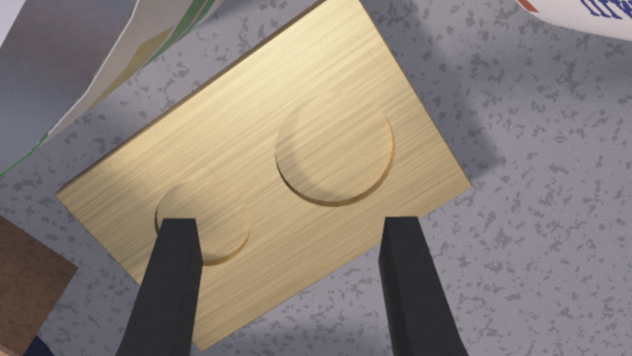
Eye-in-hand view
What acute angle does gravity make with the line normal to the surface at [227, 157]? 0 degrees
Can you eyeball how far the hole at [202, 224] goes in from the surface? 0.4 cm
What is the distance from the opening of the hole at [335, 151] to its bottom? 0.4 cm
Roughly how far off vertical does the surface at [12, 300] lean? 0 degrees
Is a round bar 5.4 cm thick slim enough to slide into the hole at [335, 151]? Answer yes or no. no
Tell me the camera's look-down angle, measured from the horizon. 69 degrees
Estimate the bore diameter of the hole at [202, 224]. 2.8 cm
